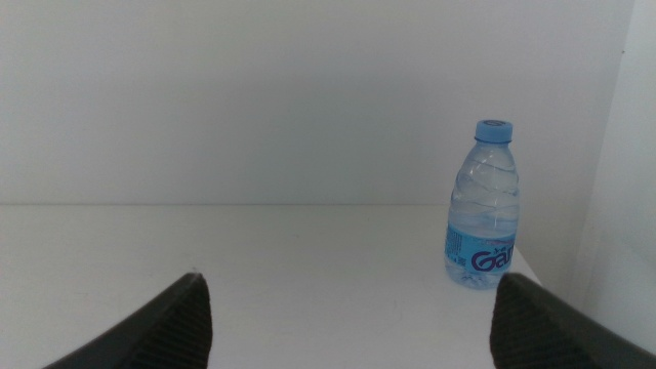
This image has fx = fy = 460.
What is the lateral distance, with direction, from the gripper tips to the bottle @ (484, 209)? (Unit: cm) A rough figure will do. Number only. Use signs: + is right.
14

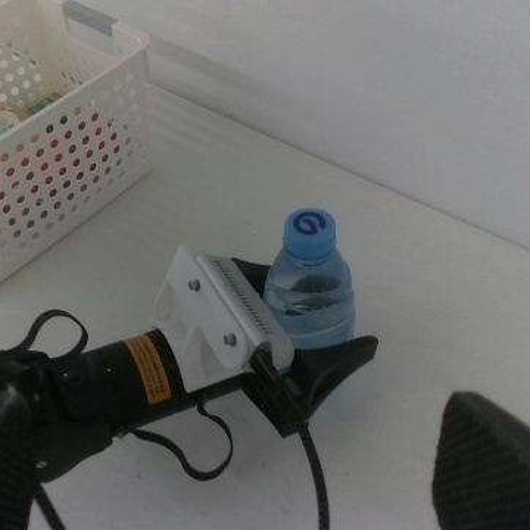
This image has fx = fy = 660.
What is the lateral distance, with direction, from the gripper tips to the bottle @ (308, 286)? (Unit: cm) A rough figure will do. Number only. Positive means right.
6

